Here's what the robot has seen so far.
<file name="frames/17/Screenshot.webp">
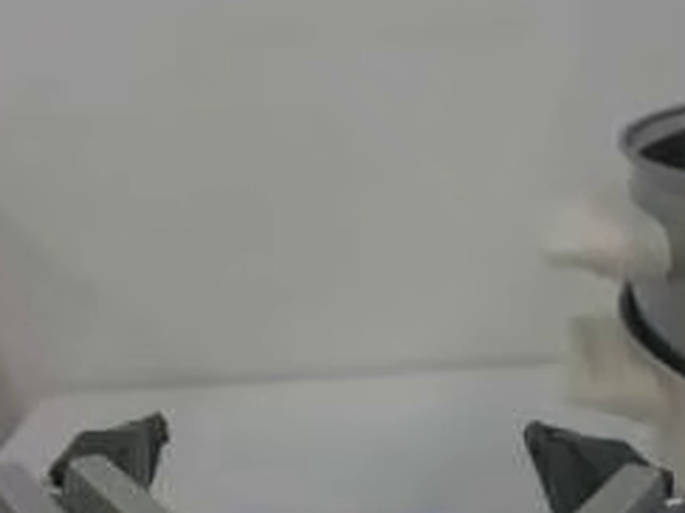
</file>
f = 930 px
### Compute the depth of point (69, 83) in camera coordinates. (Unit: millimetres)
671 millimetres

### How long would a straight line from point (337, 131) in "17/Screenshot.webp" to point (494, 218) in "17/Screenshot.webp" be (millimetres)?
132 millimetres

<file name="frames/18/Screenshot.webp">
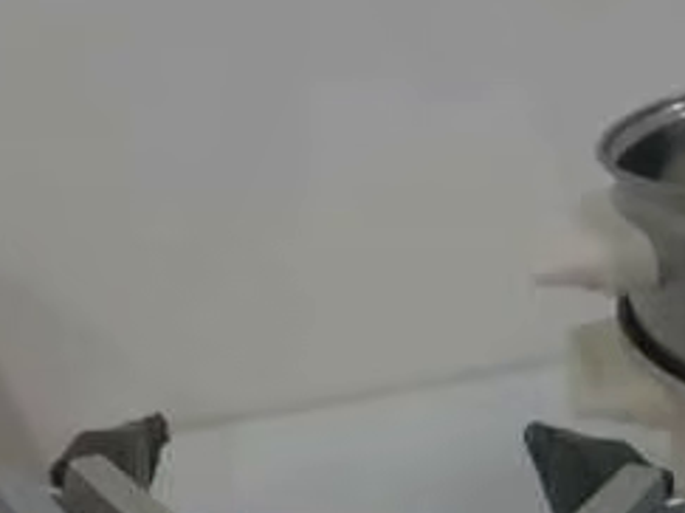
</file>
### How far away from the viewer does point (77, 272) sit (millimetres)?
708 millimetres

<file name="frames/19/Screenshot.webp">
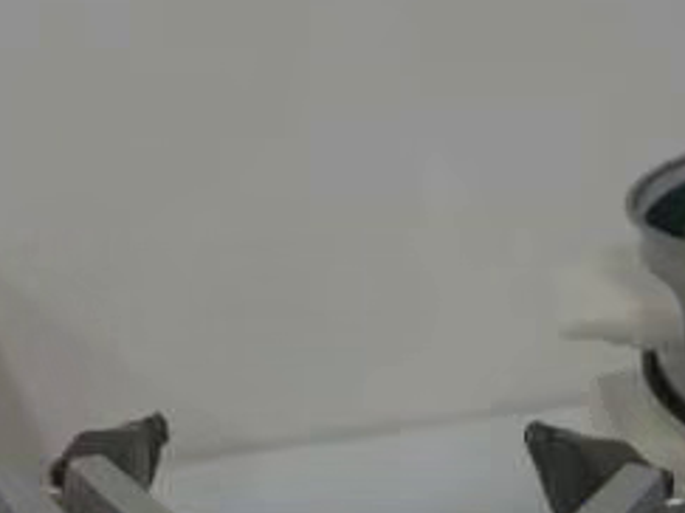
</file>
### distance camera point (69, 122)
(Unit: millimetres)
683 millimetres

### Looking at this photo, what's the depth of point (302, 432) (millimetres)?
733 millimetres

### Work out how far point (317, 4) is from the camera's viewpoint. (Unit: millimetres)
653 millimetres

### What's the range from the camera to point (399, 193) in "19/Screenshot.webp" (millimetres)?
683 millimetres

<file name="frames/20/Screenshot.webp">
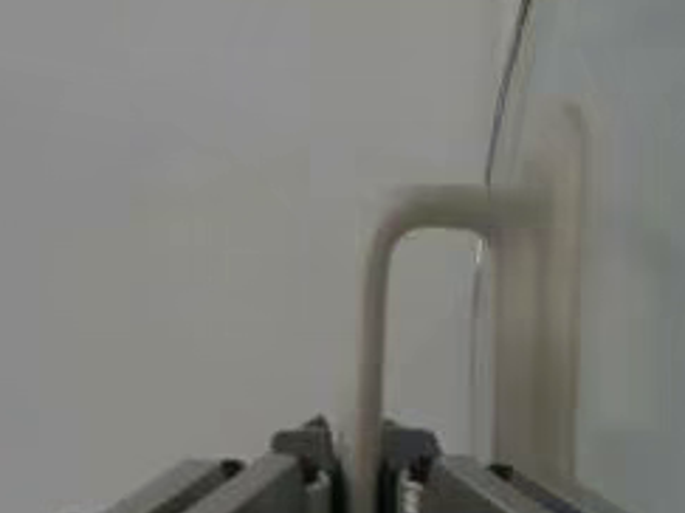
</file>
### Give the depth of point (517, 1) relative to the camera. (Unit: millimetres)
565 millimetres

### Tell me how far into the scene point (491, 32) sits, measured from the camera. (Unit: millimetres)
569 millimetres

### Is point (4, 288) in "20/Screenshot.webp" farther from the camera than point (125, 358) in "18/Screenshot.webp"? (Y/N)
N

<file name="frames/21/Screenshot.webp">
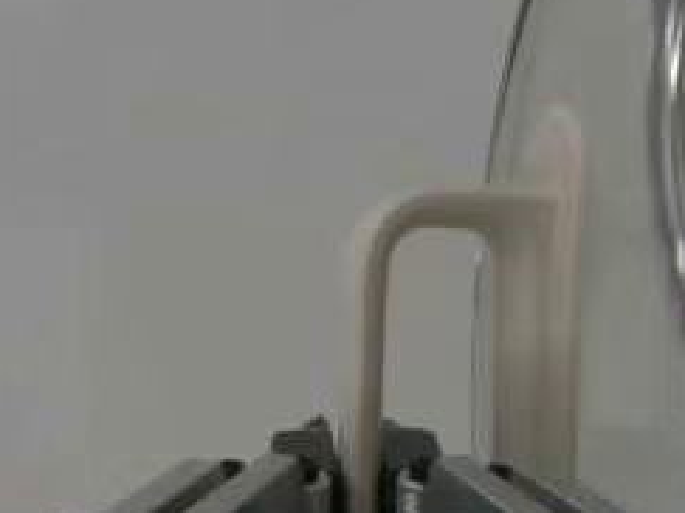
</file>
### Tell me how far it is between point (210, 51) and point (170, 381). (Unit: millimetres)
183 millimetres

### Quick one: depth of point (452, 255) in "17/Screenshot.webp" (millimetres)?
694 millimetres

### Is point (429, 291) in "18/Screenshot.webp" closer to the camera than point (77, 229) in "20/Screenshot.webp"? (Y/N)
N

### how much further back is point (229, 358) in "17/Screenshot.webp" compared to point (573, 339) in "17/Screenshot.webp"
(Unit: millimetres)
329 millimetres

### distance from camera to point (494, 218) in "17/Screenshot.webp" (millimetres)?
685 millimetres

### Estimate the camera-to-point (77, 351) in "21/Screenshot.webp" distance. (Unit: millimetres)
509 millimetres

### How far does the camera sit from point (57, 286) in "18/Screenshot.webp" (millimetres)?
712 millimetres

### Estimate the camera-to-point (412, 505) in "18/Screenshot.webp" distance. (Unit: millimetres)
572 millimetres

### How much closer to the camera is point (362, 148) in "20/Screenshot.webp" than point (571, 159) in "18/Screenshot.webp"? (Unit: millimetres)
99 millimetres

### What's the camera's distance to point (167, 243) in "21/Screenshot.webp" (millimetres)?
512 millimetres

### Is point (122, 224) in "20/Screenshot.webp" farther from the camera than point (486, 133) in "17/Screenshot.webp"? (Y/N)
N

